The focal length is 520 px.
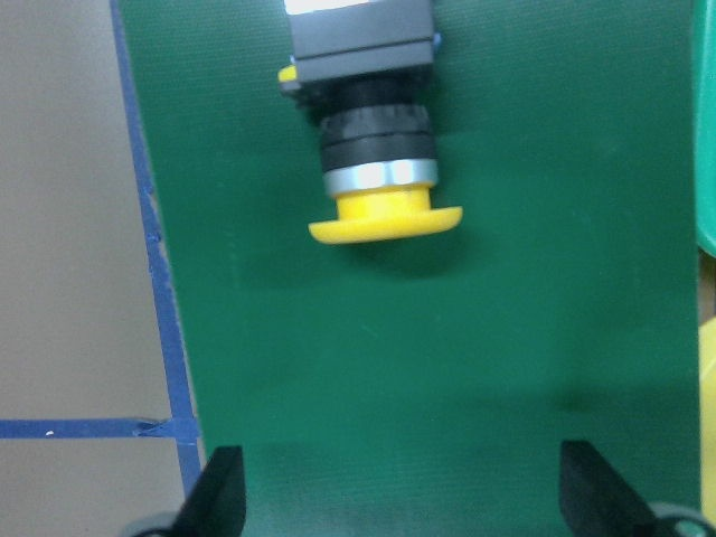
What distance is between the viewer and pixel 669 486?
0.501 feet

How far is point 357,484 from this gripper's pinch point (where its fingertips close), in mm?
15

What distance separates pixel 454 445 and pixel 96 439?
18.3cm

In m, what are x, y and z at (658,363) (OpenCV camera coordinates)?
(0.084, 0.028, 0.147)

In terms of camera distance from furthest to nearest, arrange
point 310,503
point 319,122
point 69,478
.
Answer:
1. point 69,478
2. point 310,503
3. point 319,122

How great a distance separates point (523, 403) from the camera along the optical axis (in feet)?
0.500

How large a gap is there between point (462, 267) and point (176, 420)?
16.6cm

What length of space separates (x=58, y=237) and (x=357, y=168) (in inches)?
6.86

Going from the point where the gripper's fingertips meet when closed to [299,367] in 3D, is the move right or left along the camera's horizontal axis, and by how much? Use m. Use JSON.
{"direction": "left", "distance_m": 0.031}

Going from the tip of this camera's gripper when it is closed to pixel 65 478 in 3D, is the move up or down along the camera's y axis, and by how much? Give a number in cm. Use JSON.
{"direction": "down", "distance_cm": 4.5}

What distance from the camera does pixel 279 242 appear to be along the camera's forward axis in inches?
5.85

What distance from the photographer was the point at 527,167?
0.459 feet

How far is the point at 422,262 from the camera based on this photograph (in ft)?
0.483

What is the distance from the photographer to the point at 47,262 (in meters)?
0.234

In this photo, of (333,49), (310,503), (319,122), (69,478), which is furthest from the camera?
(69,478)

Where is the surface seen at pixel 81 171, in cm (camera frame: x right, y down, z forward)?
(-12.4, -4.1, 22.5)

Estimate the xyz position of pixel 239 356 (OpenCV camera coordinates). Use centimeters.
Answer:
(-3.8, 2.8, 15.6)

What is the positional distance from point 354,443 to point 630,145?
4.55 inches

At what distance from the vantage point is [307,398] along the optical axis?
0.157 meters

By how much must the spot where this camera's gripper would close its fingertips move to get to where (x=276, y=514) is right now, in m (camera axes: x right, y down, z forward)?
(-0.039, 0.019, 0.004)

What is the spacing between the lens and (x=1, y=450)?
0.254 m

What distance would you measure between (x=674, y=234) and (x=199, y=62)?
0.450 feet

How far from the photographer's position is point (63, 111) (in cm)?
22.0

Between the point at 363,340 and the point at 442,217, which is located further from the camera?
the point at 363,340

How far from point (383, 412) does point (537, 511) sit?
57 mm

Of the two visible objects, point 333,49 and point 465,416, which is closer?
point 333,49

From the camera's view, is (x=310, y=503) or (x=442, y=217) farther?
(x=310, y=503)
